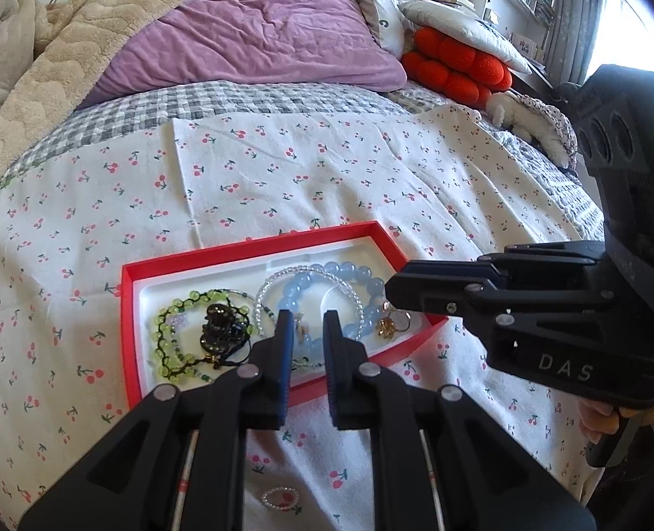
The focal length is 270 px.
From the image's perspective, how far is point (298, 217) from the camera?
24.5cm

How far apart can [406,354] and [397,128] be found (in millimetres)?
349

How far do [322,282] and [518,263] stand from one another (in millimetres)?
118

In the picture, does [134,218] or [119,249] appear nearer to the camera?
[119,249]

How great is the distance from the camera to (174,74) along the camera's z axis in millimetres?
339

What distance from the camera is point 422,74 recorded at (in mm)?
672

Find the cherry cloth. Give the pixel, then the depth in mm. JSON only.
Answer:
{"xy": [318, 173], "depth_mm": 294}

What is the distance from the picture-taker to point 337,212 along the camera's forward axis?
0.262 metres

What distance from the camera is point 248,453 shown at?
12.4 cm

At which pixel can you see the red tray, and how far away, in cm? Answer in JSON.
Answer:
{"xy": [131, 326], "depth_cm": 11.2}

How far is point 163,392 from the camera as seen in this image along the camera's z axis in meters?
0.062

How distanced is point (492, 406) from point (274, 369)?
0.638 feet

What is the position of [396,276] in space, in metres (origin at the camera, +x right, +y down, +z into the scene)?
(0.035, 0.006, 0.133)

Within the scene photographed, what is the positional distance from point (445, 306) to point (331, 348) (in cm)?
5.7

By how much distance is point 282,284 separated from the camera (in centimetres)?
16.2

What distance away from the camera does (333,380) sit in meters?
0.079

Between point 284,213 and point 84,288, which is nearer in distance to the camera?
point 84,288

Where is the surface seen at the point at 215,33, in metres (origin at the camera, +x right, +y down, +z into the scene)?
(-0.212, -0.461, 0.352)
